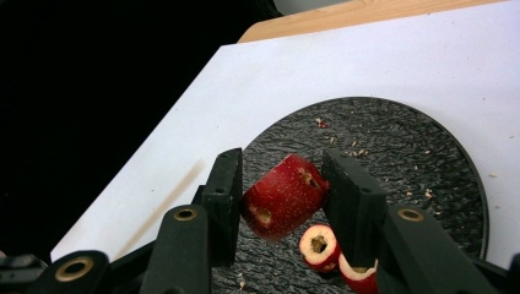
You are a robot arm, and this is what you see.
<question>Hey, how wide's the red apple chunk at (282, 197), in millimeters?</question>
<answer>21 millimeters</answer>
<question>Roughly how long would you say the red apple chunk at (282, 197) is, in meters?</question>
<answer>0.031 meters</answer>
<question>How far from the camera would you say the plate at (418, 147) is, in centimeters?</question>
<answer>18.3 centimeters</answer>
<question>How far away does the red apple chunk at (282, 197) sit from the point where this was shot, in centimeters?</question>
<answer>9.0 centimeters</answer>
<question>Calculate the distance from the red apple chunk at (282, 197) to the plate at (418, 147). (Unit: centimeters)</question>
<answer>13.9 centimeters</answer>
